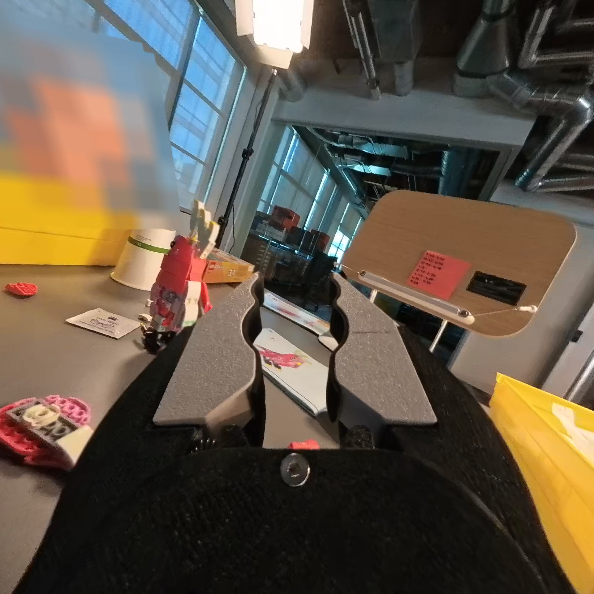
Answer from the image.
(1) Distance between point 592,157 and point 435,176 please
In feet, please. A rough figure will do.
Solution: 6
(2) How far off is point 326,68 from whoever took this picture, in feet? A rough figure will do.
Solution: 10
(3) closest to cam between point 281,89 and point 592,157?
Solution: point 592,157
(4) Which lies at the greater depth: point 356,247 or point 435,176?
Solution: point 435,176
(5) At what distance from the camera does point 584,97 appear, in feet? A rough figure will do.
Solution: 6
(6) In this picture, how far from the camera is point 350,131, in feet? A rough figure will do.
Solution: 10
(7) How far is it from point 350,131 over to point 281,89, in feet? A rough figure will do.
Solution: 4
